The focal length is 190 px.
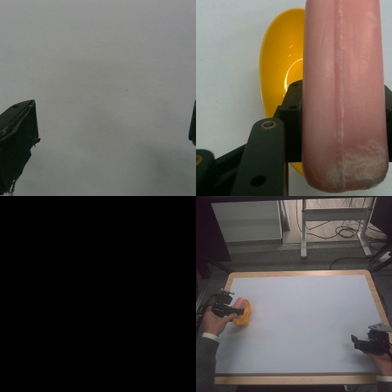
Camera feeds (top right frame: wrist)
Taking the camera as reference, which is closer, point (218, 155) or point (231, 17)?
point (218, 155)

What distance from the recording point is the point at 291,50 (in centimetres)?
15.2

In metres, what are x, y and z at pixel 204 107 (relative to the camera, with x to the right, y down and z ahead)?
(-0.077, 0.008, 0.179)

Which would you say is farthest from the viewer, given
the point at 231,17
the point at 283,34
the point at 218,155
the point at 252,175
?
the point at 231,17

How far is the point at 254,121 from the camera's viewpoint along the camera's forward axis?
0.573 ft

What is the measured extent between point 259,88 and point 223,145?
5.8cm

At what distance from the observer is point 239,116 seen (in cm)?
17.6

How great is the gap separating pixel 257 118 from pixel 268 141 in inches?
4.29

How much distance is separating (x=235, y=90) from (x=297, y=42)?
2.88 inches

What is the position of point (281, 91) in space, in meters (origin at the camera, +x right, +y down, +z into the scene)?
(-0.009, -0.005, 0.149)

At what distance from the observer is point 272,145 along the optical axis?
6.7 centimetres

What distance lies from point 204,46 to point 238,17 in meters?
0.043

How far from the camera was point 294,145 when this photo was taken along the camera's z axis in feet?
0.270

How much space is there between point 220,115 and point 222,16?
100 millimetres

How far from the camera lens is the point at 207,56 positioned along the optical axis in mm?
191

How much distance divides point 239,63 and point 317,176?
0.148 meters

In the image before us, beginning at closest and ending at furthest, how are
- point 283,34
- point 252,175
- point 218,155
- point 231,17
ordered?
point 252,175 < point 283,34 < point 218,155 < point 231,17

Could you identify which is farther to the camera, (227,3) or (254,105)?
(227,3)

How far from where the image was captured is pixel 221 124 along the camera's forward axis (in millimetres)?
175

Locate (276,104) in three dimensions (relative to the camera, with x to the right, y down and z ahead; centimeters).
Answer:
(-1.2, 0.4, 13.7)

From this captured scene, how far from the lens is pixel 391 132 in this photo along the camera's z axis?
7.4cm

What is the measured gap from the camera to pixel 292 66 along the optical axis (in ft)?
0.511

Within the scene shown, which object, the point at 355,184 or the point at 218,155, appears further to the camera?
the point at 218,155
